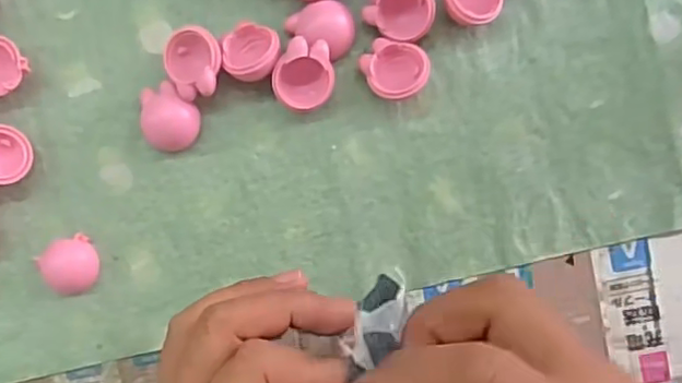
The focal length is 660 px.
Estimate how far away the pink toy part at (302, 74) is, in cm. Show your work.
Edge pixels: (300, 36), (300, 113)
Real span ≈ 3.8 cm
Span in the image = 113 - 36 = 77 px
Depth = focal length × real span / span in the image = 660 × 3.8 / 77 = 32.6 cm
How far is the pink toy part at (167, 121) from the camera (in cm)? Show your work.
Edge pixels: (167, 81), (167, 153)
Real span ≈ 3.6 cm
Span in the image = 153 - 81 = 72 px
Depth = focal length × real span / span in the image = 660 × 3.6 / 72 = 33.0 cm
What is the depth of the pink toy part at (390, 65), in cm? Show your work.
Edge pixels: (358, 67), (430, 67)
Real span ≈ 3.5 cm
Span in the image = 430 - 358 = 72 px
Depth = focal length × real span / span in the image = 660 × 3.5 / 72 = 32.1 cm
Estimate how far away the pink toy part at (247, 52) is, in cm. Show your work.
Edge pixels: (220, 49), (281, 49)
Real span ≈ 3.0 cm
Span in the image = 281 - 220 = 61 px
Depth = focal length × real span / span in the image = 660 × 3.0 / 61 = 32.5 cm
